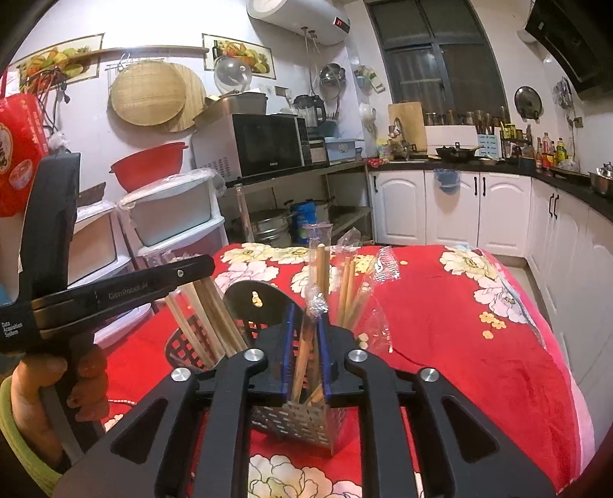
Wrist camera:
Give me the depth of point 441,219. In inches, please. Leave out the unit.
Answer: 57.5
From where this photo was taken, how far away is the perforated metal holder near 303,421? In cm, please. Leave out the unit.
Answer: 15.5
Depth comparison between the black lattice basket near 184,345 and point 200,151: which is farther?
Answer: point 200,151
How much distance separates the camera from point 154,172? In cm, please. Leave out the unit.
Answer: 60.8
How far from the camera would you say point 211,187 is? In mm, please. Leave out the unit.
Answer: 762
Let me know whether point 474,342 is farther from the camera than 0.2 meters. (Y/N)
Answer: Y.
